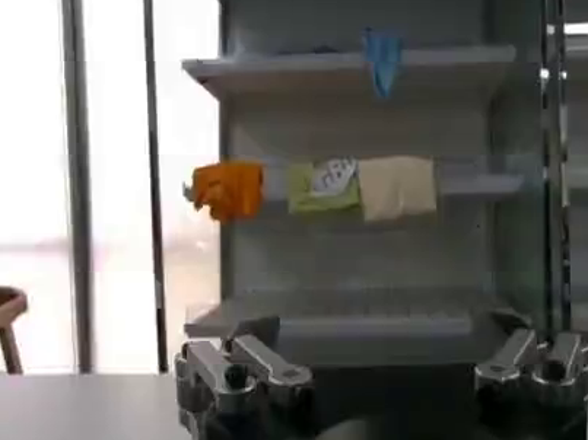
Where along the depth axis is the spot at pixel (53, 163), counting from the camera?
Roughly 213 cm.
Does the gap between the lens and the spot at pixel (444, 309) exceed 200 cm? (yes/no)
No
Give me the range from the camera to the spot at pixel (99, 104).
206 cm.
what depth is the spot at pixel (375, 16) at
Depth: 162 cm.
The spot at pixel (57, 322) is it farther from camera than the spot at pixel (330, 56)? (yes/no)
Yes
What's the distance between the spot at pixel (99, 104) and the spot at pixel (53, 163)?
About 32 cm, straight-line.
